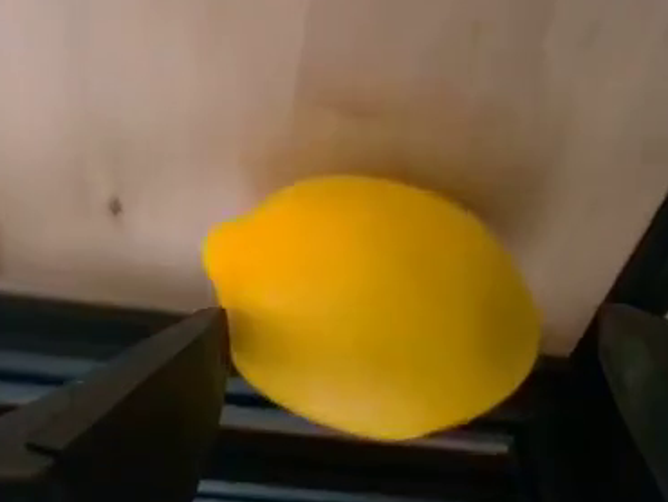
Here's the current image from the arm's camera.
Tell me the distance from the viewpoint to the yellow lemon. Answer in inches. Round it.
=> About 4 in.
